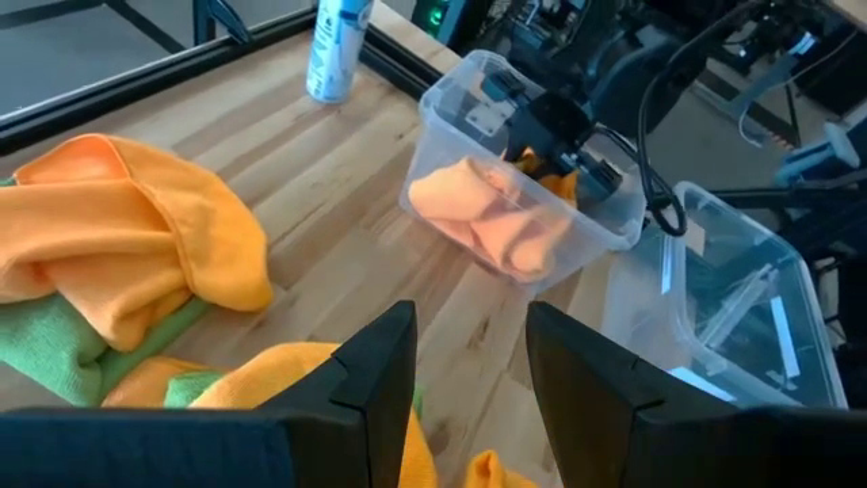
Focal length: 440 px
Question: Which side should I shove the green towel located at 56,350 from, right or left, so it slides out of the frame across the closer side edge?
Answer: right

Question: Dragging the orange microfiber towel located at 130,235 to the left in the image: away from the centre or toward the centre?
Answer: away from the centre

